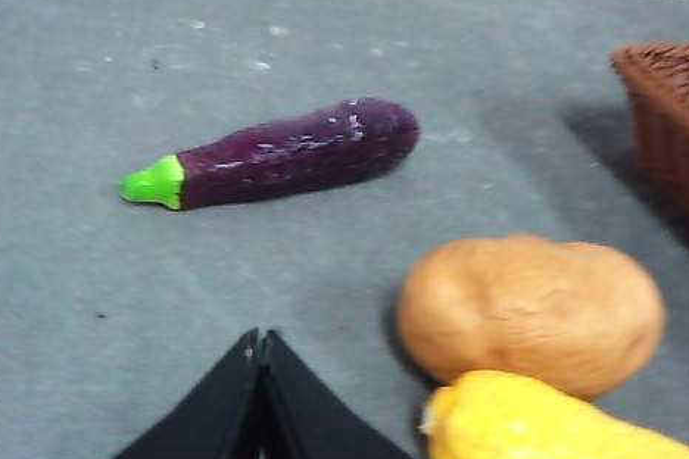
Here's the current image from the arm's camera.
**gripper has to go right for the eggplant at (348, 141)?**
Yes.

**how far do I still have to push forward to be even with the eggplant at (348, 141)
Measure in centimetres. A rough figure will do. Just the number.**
23

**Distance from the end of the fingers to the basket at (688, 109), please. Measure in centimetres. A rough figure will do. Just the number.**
32

